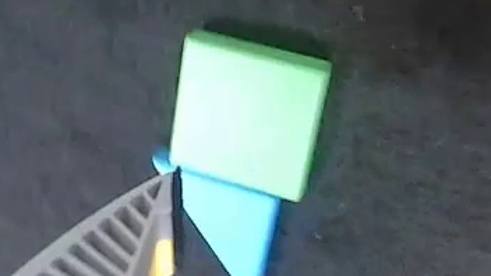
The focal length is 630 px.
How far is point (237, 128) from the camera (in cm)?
15.8
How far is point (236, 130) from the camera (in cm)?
15.8
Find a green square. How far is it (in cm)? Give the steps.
Position in the image: (248, 98)
Endpoints: (178, 99), (316, 132)
Apparent size = sqrt((316 - 178)^2 + (132 - 99)^2) = 142 px
Real size ≈ 3.5 cm
Distance = focal length * real size / apparent size = 630 * 3.5 / 142 = 15.5 cm
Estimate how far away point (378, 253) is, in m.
0.17
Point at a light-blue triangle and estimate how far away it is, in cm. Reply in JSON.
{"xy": [233, 216], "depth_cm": 16.7}
